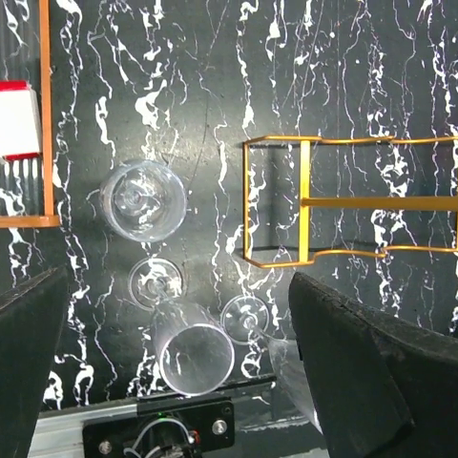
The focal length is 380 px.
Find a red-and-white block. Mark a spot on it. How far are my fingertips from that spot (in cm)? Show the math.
Where the fingertips would meet: at (176, 279), depth: about 14.9 cm
Red-and-white block: at (12, 121), depth: about 38.7 cm
Forward = object depth - fingertip depth = 38.7 - 14.9 = 23.8 cm
Right of the fingertips: about -17.3 cm
Down from the fingertips: about -13.3 cm
Total distance = sqrt(forward^2 + right^2 + down^2) = sqrt(23.8^2 + (-17.3)^2 + (-13.3)^2) = 32.3 cm
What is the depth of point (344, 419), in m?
0.10
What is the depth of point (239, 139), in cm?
46.3
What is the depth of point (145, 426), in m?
0.46
